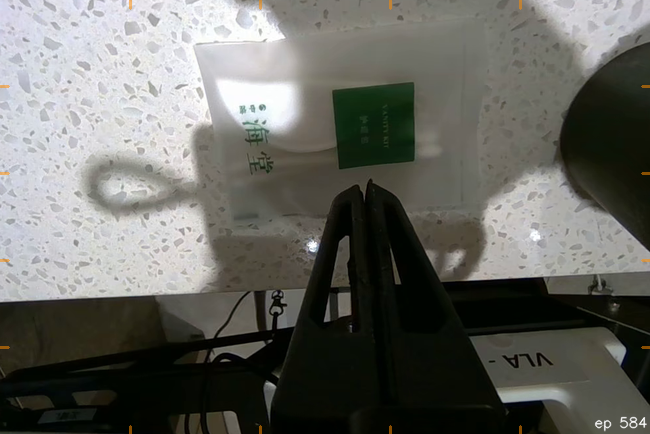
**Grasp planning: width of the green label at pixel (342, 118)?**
around 2.9 centimetres

